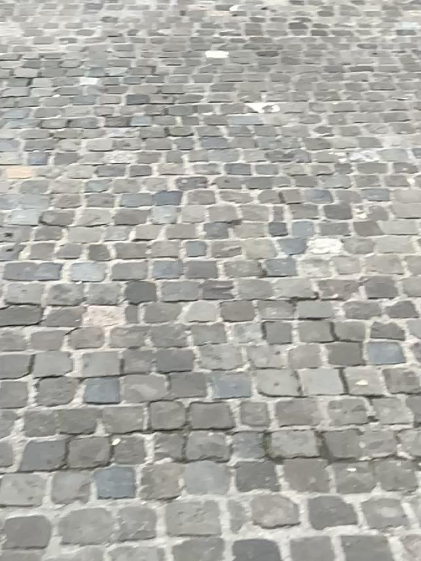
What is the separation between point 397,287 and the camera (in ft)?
9.11

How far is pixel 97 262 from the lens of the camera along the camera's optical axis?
9.45ft

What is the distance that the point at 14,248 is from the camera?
2.94 metres

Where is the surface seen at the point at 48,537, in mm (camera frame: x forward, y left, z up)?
(2029, 305, -482)

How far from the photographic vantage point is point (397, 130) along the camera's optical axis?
3613 mm

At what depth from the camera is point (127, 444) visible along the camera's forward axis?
226 cm

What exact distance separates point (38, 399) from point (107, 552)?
1.64 feet

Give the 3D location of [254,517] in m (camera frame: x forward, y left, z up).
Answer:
(2.07, -0.09, -0.46)

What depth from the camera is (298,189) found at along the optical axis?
10.6ft

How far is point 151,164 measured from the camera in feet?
11.1

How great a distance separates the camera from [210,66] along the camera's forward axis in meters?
4.12

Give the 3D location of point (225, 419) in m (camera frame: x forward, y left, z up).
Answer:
(2.34, -0.03, -0.30)

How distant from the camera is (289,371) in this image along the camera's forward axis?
8.15 ft
